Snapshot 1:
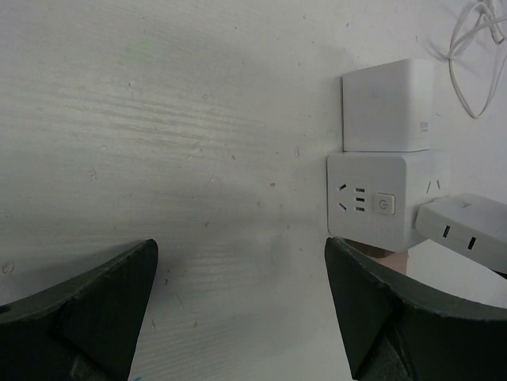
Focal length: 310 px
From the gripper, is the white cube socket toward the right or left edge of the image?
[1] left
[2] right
2
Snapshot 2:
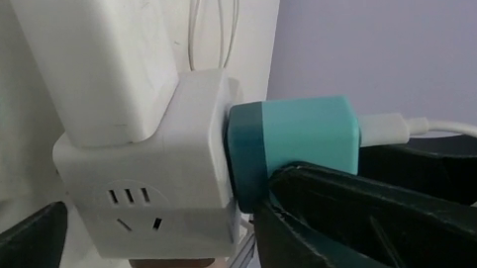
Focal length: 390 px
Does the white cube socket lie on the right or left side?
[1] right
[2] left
2
